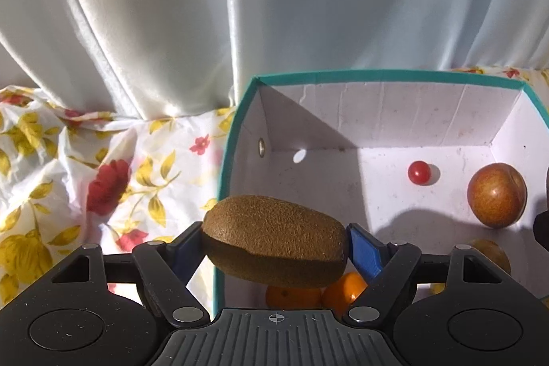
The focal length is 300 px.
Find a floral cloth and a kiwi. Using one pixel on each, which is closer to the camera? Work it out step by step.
Floral cloth: pixel (49, 177), depth ≈ 28.8 cm
Kiwi: pixel (266, 240), depth ≈ 12.3 cm
Compare the depths: 12.3 < 28.8
Closer: kiwi
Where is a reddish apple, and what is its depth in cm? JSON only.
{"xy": [497, 190], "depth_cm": 22.1}
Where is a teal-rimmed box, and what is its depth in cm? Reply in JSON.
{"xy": [386, 80], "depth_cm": 25.1}
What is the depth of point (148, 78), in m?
0.33
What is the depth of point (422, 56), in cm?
36.8
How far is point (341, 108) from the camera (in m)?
0.28
